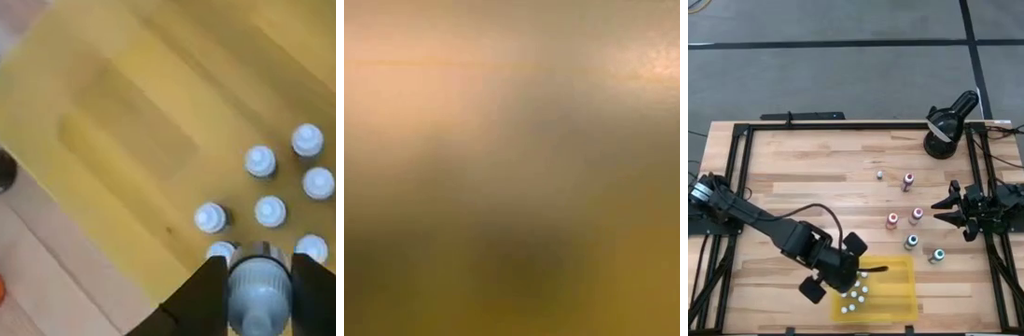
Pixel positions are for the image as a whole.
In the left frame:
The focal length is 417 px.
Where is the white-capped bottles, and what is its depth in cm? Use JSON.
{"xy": [313, 190], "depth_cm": 23.2}
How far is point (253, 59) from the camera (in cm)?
28.4
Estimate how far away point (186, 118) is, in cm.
29.0
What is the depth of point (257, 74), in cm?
28.2
